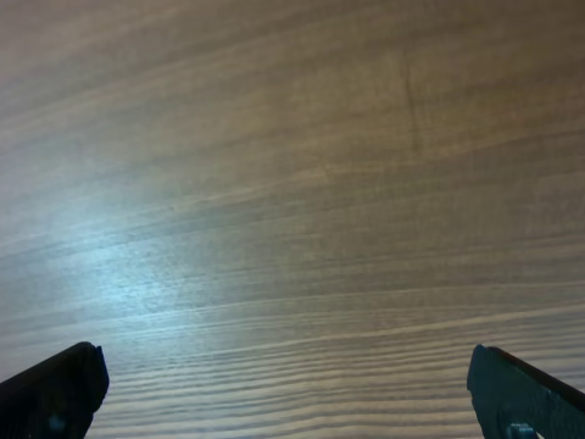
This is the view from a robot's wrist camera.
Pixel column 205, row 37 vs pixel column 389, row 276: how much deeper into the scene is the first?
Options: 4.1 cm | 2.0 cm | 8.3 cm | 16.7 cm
8.3 cm
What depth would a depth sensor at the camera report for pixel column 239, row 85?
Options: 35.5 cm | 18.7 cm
35.5 cm
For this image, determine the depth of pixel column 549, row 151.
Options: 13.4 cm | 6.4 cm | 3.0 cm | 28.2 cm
28.2 cm
